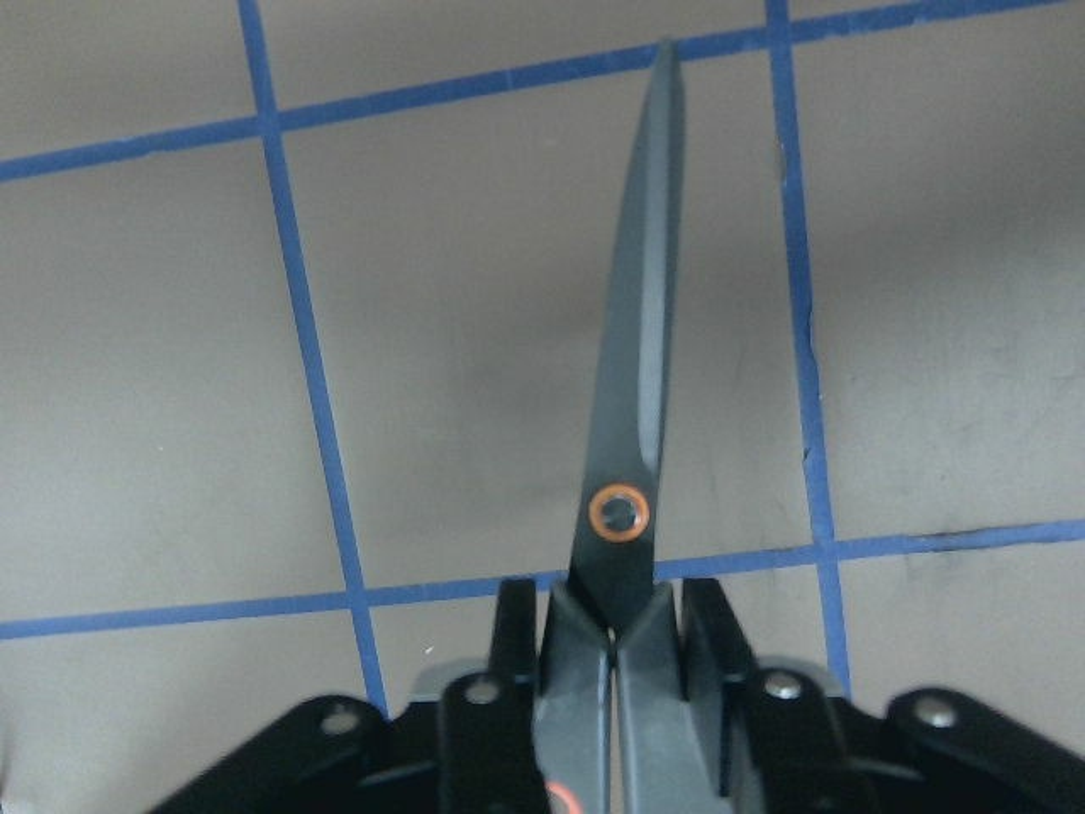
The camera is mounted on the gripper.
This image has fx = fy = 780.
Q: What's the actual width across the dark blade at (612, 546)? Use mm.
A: about 12 millimetres
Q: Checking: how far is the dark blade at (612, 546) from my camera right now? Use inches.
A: about 5.4 inches
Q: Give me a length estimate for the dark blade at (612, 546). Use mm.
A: about 95 millimetres
